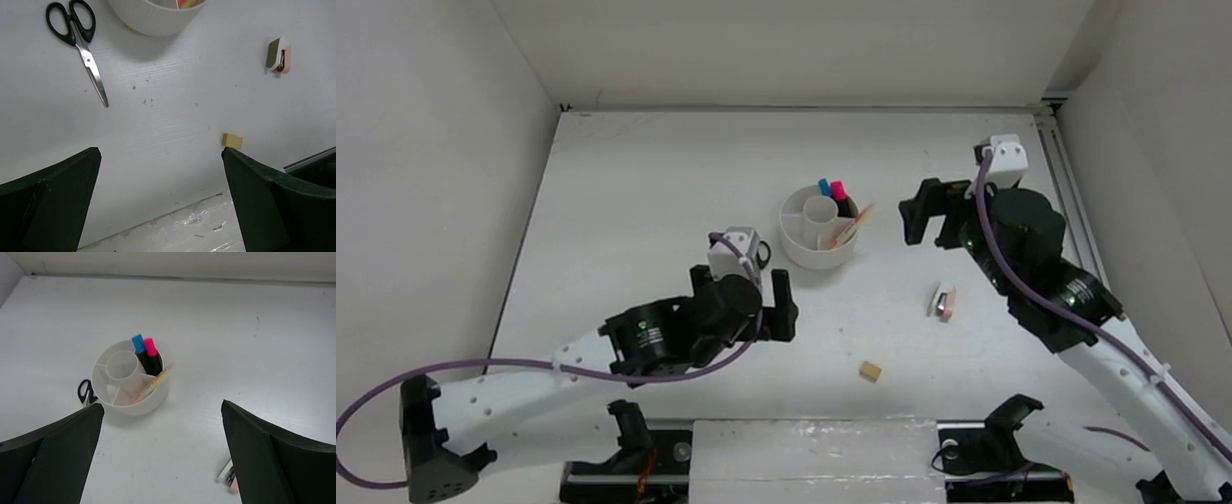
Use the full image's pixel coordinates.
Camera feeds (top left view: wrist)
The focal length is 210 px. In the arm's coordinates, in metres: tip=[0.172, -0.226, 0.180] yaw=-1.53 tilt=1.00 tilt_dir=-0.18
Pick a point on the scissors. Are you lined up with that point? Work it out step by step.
Scissors: pixel (84, 50)
Where the gripper would land if it went straight down: (130, 147)
Offset right in the picture ≈ -0.068 m
Offset up in the picture ≈ 0.140 m
Picture right, in the arm's axes = (cos(yaw), sin(yaw)) = (cos(-1.53), sin(-1.53)) = (0.041, -0.999)
Picture up, in the arm's axes = (-sin(yaw), cos(yaw)) = (0.999, 0.041)
Move = offset right × picture right + offset up × picture up = -0.068 × (0.041, -0.999) + 0.140 × (0.999, 0.041) = (0.137, 0.074) m
New position = tip + move = (0.172, -0.226) + (0.137, 0.074) = (0.309, -0.152) m
Distance to move = √(0.137² + 0.074²) = 0.156 m
Lined up (within 0.02 m)? 0.156 ≥ 0.02, so no
